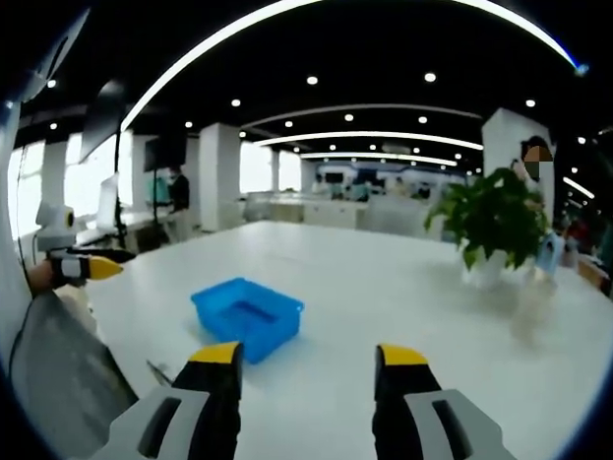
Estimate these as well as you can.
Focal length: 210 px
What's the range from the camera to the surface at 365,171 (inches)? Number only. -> 197.3
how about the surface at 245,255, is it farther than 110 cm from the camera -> Nope.
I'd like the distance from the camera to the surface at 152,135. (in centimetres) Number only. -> 309.4
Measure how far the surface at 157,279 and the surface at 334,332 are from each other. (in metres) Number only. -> 0.493
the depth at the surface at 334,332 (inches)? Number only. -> 12.5
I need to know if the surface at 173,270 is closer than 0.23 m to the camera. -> Nope.
